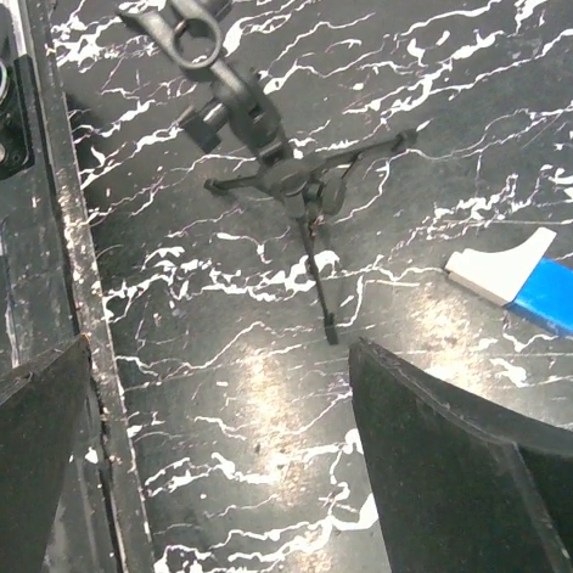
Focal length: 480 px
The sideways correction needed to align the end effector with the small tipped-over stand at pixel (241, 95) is 0.9 cm to the right.
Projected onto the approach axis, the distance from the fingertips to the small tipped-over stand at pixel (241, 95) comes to 8.9 cm.
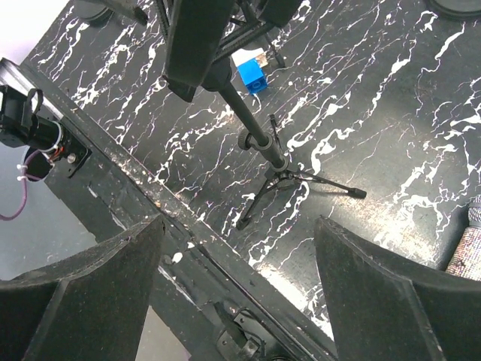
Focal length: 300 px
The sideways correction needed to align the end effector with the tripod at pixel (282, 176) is 5.6 cm to the right.
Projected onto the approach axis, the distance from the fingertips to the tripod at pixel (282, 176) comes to 17.8 cm.
